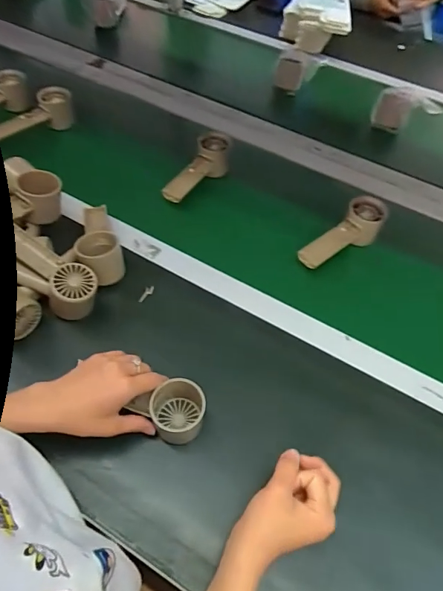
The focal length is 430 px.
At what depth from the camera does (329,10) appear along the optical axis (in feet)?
3.33

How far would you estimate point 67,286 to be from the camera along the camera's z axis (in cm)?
51.7

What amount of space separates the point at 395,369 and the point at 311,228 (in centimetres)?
27.6

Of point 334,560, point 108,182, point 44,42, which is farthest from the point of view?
point 44,42

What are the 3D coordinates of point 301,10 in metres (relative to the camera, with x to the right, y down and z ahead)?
(0.192, -0.684, 1.027)

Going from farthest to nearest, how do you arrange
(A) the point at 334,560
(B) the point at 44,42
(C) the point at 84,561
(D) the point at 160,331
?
(B) the point at 44,42, (D) the point at 160,331, (A) the point at 334,560, (C) the point at 84,561

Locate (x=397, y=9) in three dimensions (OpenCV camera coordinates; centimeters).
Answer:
(49.1, -79.9, 119.3)

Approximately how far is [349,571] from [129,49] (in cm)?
124.7

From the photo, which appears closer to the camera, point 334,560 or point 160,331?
point 334,560

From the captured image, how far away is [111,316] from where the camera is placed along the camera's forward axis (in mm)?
568

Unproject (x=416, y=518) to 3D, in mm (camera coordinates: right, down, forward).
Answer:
(205, 234, 449)

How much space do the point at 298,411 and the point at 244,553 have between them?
7.39 inches

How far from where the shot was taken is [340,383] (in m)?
0.53

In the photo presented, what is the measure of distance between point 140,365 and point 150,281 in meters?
0.17

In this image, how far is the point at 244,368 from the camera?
554 millimetres

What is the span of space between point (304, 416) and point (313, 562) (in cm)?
15.1

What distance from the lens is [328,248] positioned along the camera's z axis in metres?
0.62

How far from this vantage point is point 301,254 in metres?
0.61

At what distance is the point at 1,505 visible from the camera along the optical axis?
28.1 cm

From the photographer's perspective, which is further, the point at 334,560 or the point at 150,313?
the point at 150,313

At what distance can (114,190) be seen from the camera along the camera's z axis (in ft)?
2.88

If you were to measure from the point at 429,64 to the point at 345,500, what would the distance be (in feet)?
3.78

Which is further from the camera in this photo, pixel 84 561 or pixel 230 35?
pixel 230 35
